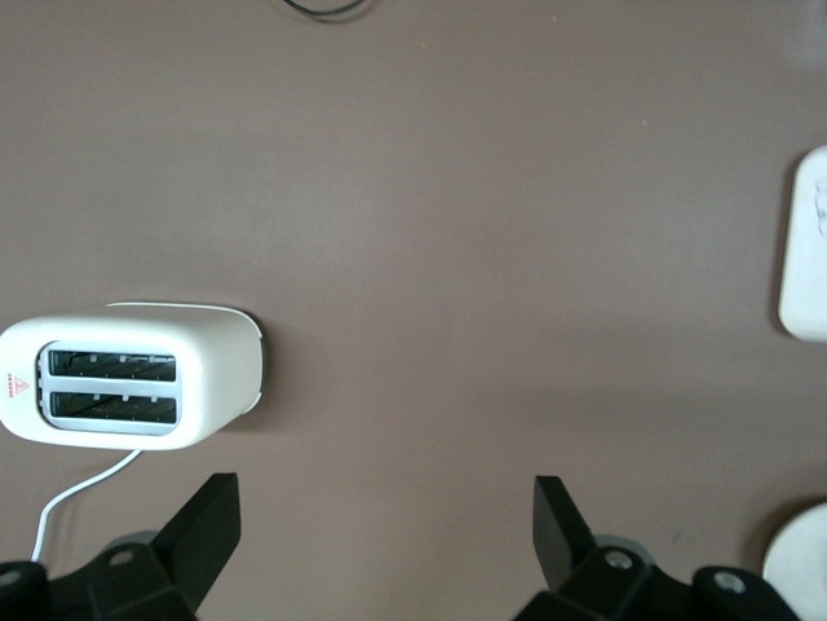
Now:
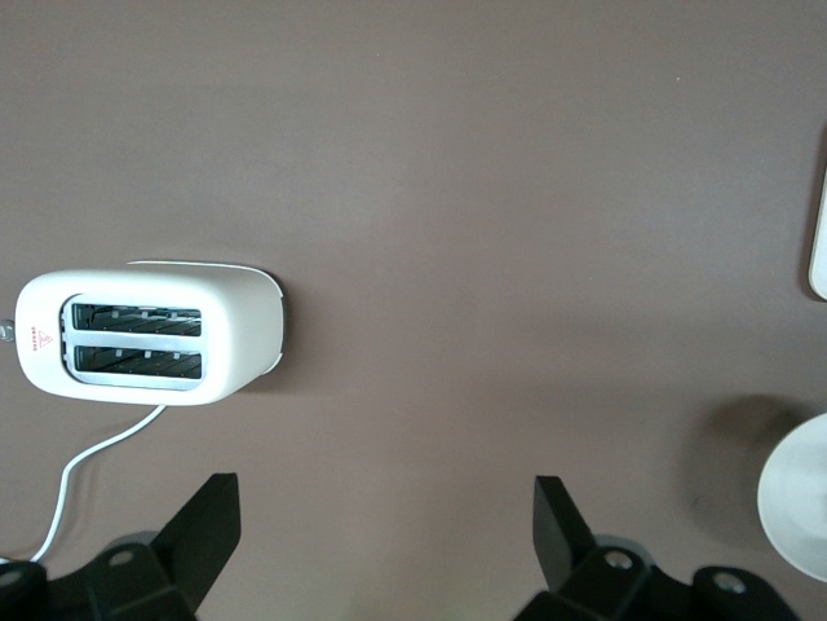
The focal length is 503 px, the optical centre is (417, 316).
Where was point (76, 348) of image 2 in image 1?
[52, 394]
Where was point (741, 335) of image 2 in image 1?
[715, 371]
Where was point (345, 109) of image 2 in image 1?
[322, 154]
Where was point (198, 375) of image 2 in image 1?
[173, 419]
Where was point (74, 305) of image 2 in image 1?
[50, 352]
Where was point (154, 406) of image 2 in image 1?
[129, 451]
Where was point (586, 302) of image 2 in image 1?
[561, 339]
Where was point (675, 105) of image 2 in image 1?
[642, 148]
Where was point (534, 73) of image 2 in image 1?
[505, 118]
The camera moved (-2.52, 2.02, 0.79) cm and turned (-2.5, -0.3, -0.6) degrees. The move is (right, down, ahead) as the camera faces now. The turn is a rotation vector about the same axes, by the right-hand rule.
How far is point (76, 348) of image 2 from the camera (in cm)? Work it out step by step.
In image 1: (52, 394)
Lens distortion: small
Without the rotation = (52, 394) rotated by (2.5, 0.3, 0.6) degrees = (57, 368)
Shift in y = 368 - 348 = 20 px
Pixels from centre = 368 - 316 = 52 px
Depth = (focal length * move down - pixels from centre * move ahead) / shift = (503 * 2.02 - 52 * 0.79) / 20 = (1016.06 - 41.08) / 20 = 974.98 / 20 = 48.7 cm
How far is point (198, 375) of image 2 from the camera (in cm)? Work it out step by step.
In image 1: (173, 419)
Lens distortion: small
Without the rotation = (173, 419) rotated by (2.5, 0.3, 0.6) degrees = (177, 394)
Shift in x = 177 - 198 = -21 px
Pixels from centre = 177 - 417 = -240 px
Depth = (focal length * move right - pixels from centre * move ahead) / shift = (503 * (-2.52) - (-240) * 0.79) / (-21) = (-1267.56 - (-189.6)) / (-21) = -1077.96 / (-21) = 51.3 cm
